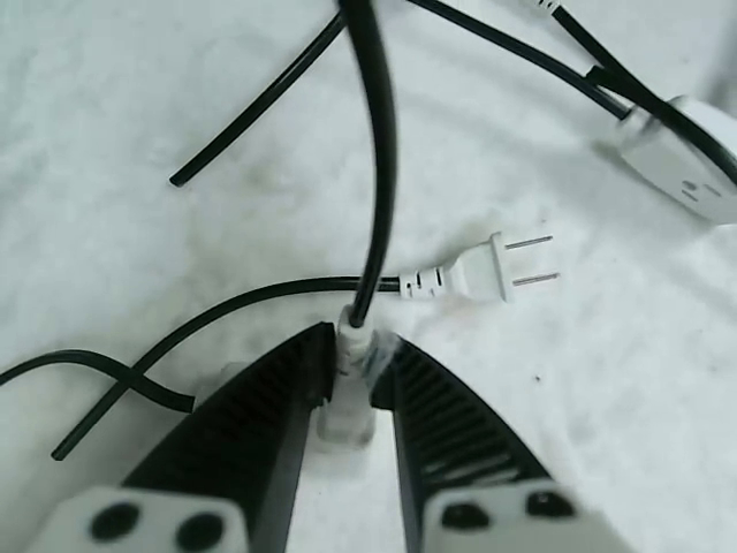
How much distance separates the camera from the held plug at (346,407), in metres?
0.137 metres
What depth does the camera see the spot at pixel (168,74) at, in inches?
8.9 inches
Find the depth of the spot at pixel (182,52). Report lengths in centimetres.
23.0 centimetres
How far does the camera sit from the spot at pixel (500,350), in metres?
0.180 metres
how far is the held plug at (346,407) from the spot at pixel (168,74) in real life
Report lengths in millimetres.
168 millimetres
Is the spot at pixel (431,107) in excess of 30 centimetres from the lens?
no
